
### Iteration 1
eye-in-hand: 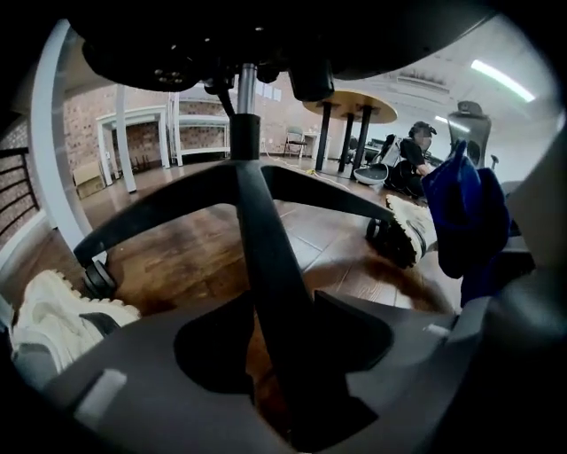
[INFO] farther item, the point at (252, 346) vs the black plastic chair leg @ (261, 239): The point at (252, 346)

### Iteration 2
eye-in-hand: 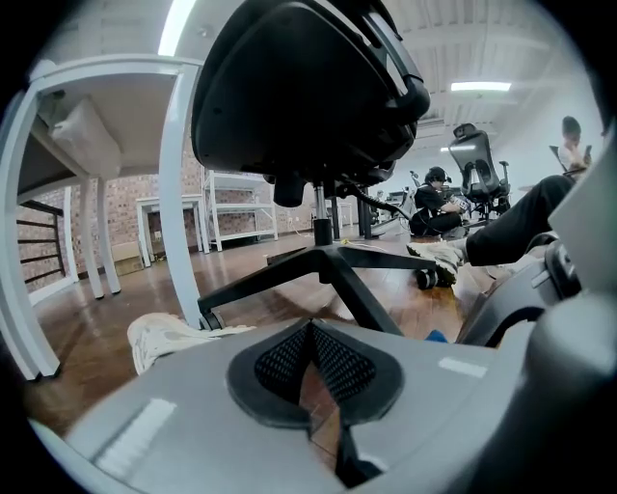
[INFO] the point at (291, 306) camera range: 404 millimetres
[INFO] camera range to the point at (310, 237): 2368 millimetres
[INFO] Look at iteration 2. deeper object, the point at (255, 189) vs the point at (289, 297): The point at (255, 189)
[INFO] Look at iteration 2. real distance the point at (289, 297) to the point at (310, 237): 1938 millimetres
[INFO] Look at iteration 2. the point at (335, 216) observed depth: 1852 millimetres
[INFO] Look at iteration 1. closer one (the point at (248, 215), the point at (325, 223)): The point at (248, 215)
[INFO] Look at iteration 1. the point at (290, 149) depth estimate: 3244 millimetres
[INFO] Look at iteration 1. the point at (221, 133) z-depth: 2020 millimetres
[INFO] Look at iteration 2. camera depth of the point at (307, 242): 1811 millimetres
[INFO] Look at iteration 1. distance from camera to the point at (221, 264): 229 millimetres
